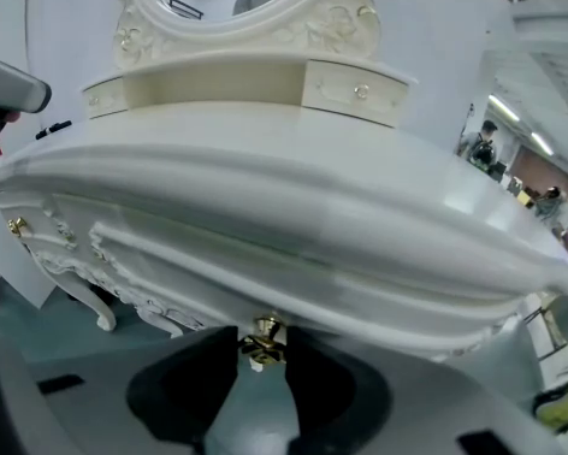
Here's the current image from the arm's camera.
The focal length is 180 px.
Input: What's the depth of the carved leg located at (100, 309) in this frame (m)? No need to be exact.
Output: 0.44 meters.
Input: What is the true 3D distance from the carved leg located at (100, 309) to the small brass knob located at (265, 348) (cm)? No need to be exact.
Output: 80 centimeters.
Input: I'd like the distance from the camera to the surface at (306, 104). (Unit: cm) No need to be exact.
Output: 27 centimeters.
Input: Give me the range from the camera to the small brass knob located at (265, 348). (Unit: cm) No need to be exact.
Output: 9 centimeters.
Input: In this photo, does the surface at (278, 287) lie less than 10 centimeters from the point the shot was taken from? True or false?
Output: True.
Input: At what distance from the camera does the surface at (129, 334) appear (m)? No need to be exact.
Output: 0.51 meters.
